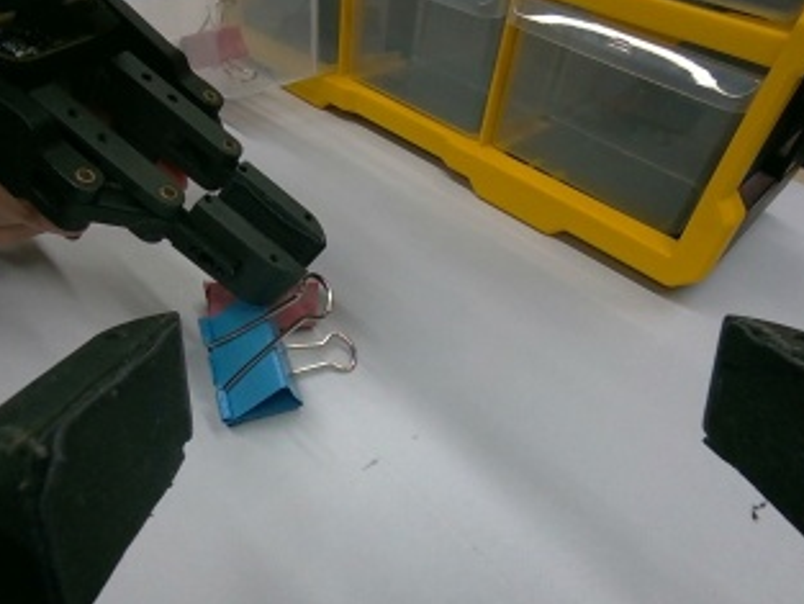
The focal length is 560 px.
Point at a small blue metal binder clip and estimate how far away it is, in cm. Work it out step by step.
Position in the image: (242, 340)
Opposite edges: (260, 306), (297, 407)
Span in pixels = √((297 − 260)² + (407 − 306)²) = 108 px
Physical span ≈ 3.8 cm
Depth = focal length × physical span ÷ span in pixels = 560 × 3.8 ÷ 108 = 19.7 cm
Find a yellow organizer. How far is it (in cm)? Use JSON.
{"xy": [594, 101], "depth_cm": 26.8}
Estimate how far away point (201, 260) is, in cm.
18.2
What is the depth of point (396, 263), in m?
0.269
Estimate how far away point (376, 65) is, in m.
0.355
